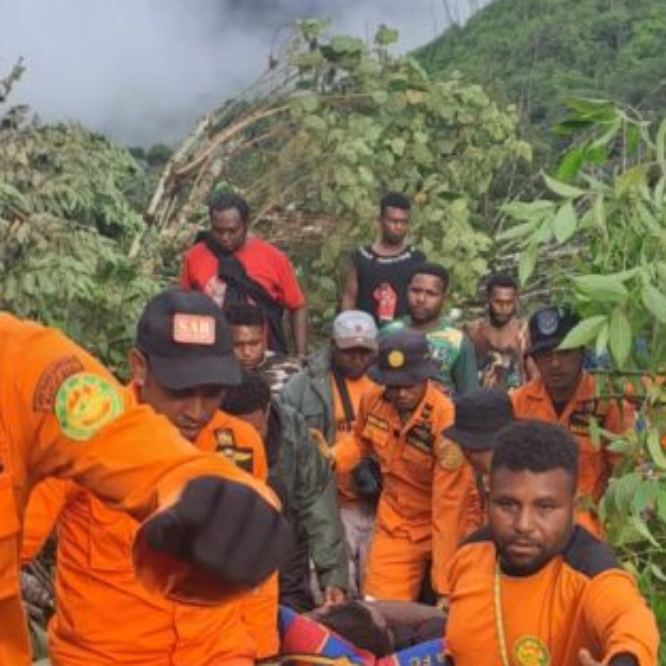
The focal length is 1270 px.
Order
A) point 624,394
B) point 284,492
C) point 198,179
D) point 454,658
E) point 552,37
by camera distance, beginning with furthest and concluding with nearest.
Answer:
point 552,37 → point 198,179 → point 284,492 → point 624,394 → point 454,658

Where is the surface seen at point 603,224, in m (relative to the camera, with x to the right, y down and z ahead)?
(0.70, -0.28, 3.28)

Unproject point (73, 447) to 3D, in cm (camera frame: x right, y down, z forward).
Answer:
(-39, 17, 192)

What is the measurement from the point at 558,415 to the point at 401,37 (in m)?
6.41

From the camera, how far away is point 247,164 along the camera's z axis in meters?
10.8

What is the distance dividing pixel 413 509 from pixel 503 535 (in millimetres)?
2412

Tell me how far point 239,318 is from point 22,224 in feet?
4.90

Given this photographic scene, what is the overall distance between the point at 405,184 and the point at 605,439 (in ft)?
22.1

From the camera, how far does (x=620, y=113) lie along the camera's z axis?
10.5 ft

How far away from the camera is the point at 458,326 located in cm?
797

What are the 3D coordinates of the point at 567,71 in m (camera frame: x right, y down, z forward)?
(6.63, -7.32, 36.48)

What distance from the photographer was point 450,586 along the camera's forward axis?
10.7 ft

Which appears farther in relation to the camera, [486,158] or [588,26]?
[588,26]

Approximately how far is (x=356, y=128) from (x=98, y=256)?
3.34 meters

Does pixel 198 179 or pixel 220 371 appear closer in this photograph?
pixel 220 371

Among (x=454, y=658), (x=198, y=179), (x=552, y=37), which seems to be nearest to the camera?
(x=454, y=658)

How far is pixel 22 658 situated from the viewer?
2.17 meters

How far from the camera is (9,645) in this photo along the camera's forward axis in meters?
2.12

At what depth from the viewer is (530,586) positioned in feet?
9.78

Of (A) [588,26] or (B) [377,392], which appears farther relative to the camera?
(A) [588,26]

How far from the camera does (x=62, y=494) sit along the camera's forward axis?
315cm

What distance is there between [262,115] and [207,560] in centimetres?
882

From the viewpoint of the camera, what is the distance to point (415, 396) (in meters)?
5.45
